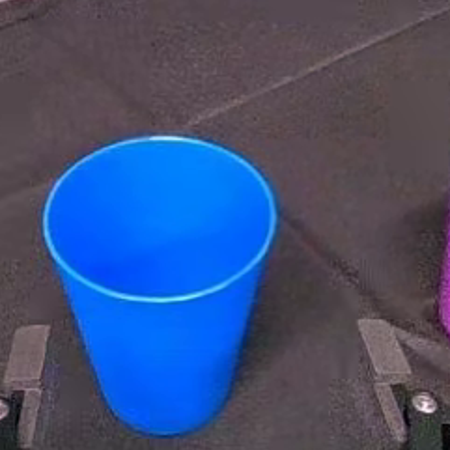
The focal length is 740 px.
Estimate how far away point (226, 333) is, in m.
0.202
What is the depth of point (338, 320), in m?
0.270
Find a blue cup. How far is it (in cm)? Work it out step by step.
Position in the image: (159, 223)
Edge pixels: (130, 140), (226, 397)
Size in the image = √((226 − 130)² + (397 − 140)²) = 274 px
Actual size ≈ 8.8 cm
Depth = focal length × actual size / size in the image = 740 × 8.8 / 274 = 23.8 cm
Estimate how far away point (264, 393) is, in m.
0.249
